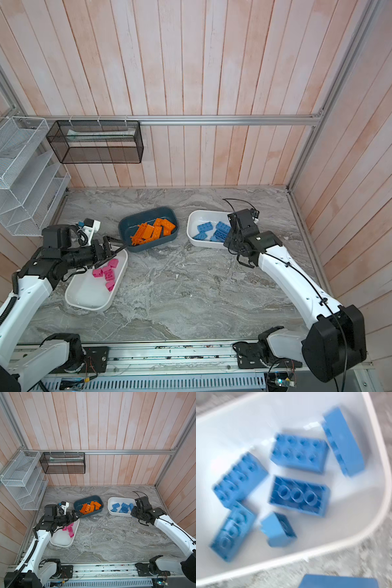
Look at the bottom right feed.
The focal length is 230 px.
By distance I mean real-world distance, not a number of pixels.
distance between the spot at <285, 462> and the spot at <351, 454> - 8.0 centimeters.
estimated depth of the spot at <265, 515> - 28.8 centimeters.
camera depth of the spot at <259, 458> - 30.8 centimeters.
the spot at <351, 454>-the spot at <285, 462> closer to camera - The spot at <351, 454>.
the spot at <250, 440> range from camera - 30.3 centimeters.
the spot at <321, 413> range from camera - 27.2 centimeters.
